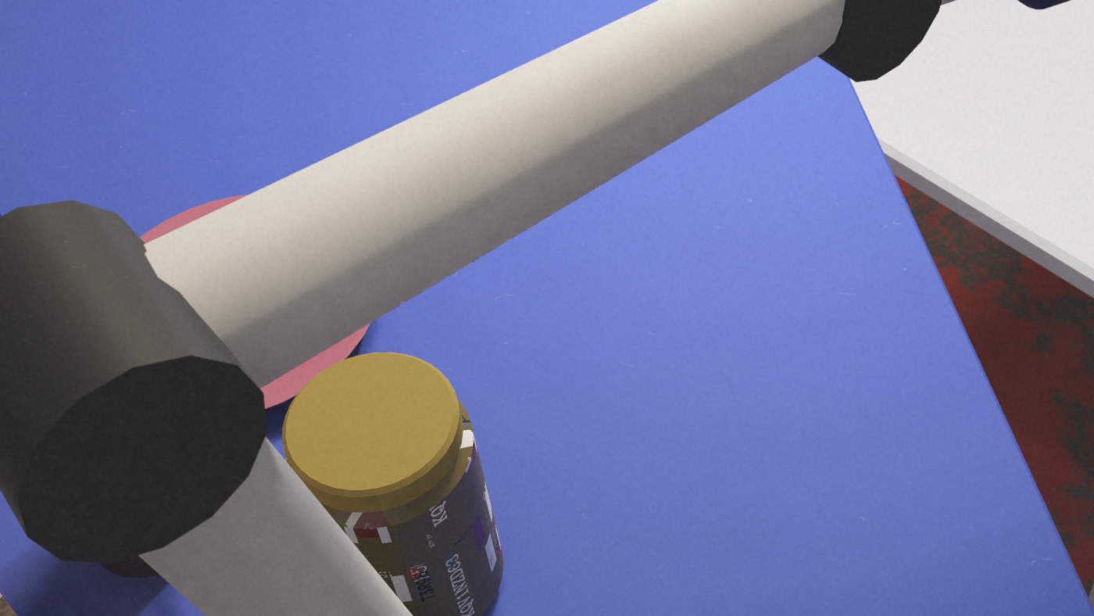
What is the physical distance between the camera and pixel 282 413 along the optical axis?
2.494ft

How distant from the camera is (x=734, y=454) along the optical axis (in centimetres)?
71.3

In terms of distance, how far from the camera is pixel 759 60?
0.455m

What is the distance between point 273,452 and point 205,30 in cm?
69.8

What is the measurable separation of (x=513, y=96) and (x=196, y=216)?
49.9cm

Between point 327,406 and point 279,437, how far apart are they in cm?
16.1

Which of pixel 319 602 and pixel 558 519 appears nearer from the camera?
pixel 319 602

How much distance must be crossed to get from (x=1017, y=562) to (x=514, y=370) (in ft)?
0.879

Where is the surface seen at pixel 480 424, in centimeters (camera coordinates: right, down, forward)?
(-3.4, 6.0, 74.2)

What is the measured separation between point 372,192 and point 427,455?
0.819 ft

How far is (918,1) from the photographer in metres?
0.513

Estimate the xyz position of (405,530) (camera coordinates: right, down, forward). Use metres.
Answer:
(-0.057, 0.090, 0.585)

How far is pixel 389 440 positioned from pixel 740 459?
0.672 feet

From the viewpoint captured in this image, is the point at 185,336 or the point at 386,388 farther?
the point at 386,388

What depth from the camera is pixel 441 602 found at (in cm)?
63.3

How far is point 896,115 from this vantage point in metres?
1.314

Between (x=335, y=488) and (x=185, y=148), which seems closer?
(x=335, y=488)

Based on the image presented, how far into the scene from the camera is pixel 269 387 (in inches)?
29.79

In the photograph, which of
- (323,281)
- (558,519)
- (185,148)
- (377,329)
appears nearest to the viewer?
(323,281)

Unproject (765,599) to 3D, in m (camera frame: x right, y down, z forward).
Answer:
(0.100, 0.133, 0.659)

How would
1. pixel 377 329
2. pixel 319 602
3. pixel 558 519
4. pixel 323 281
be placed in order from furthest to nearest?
pixel 377 329 → pixel 558 519 → pixel 319 602 → pixel 323 281

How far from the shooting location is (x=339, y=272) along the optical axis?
32.9 centimetres

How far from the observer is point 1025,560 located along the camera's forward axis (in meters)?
0.658
